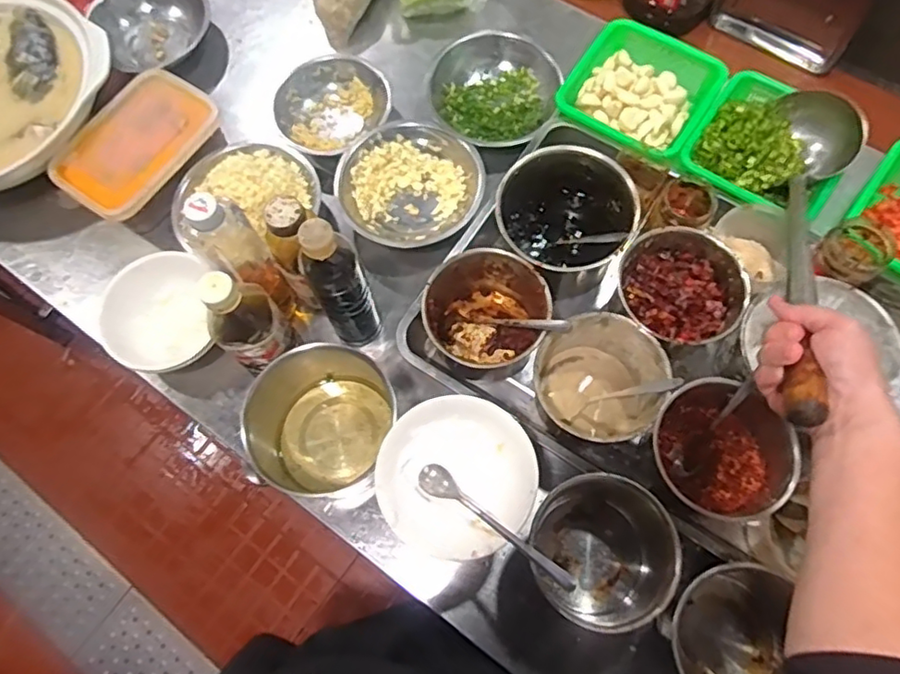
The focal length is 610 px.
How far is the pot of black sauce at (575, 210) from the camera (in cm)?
71.9
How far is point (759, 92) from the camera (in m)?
0.729
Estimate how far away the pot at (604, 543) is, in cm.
60.8
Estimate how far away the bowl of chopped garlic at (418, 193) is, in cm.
78.4
